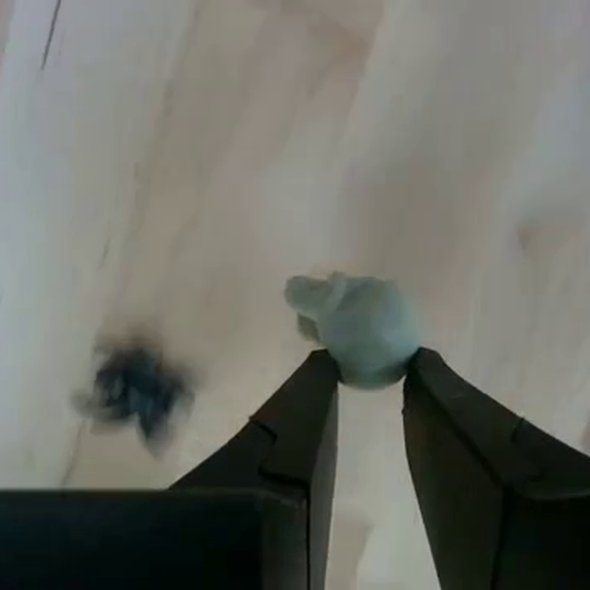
need width of the pale cream-green trinket
0.8 inches.
Tell me the distance from the viewpoint to the pale cream-green trinket.
[A] 1.5 inches
[B] 6.8 inches
[C] 2.5 inches
[D] 4.1 inches
D
